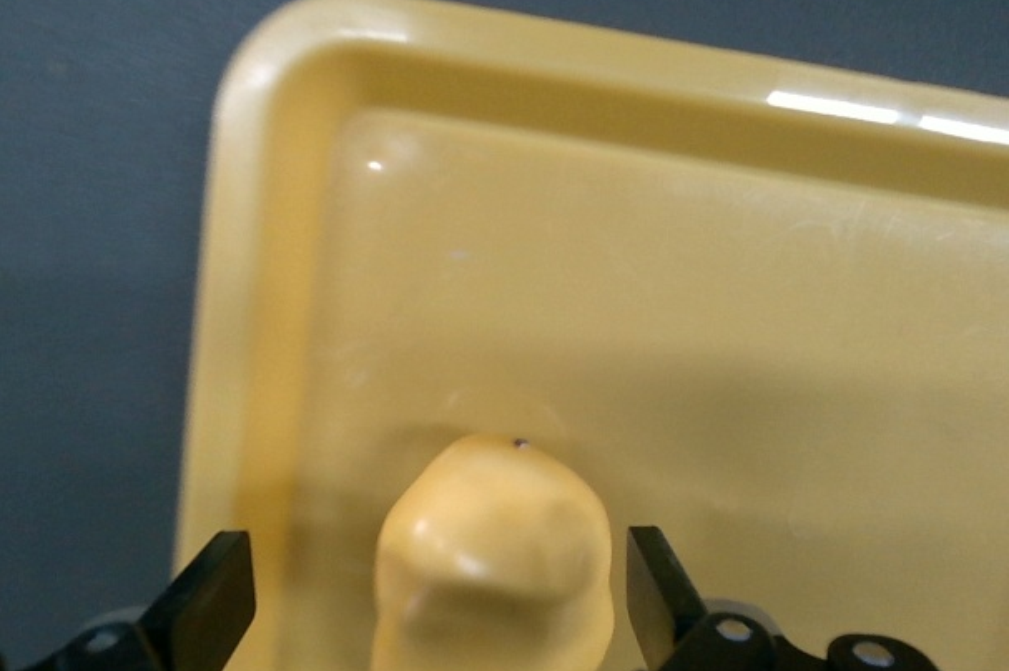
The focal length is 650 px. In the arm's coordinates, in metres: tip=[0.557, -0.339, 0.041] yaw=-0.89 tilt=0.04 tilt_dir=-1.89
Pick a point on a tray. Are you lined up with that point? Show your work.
Tray: pixel (707, 271)
Where the gripper would land: (442, 566)
Gap right in the image ~ 0.083 m
Gap up in the image ~ 0.073 m
Image right, in the arm's axes = (cos(yaw), sin(yaw)) = (cos(-0.89), sin(-0.89)) = (0.629, -0.777)
Image up, in the arm's axes = (-sin(yaw), cos(yaw)) = (0.777, 0.629)
Move = gap right * image right + gap up * image up = 0.083 * (0.629, -0.777) + 0.073 * (0.777, 0.629) = (0.109, -0.019) m
New position = tip + move = (0.557, -0.339) + (0.109, -0.019) = (0.666, -0.358) m
Length of the move = sqrt(0.109**2 + (-0.019)**2) = 0.111 m
Lined up (within 0.02 m)? 0.111 >= 0.02, so no
